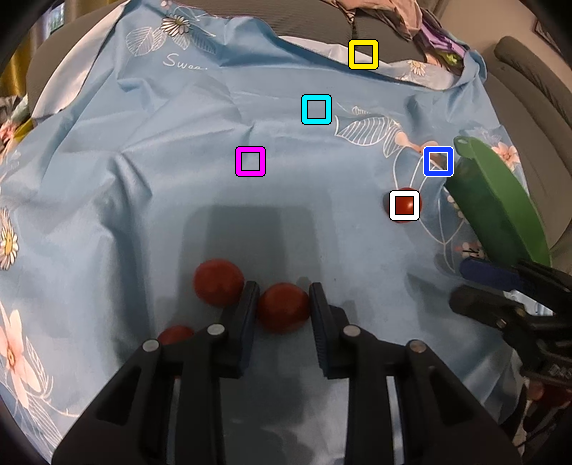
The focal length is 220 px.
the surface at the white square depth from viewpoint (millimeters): 163
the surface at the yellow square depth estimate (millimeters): 350
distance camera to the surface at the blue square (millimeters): 214
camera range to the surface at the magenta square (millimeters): 170
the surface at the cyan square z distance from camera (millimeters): 237
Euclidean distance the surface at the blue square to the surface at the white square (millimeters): 123
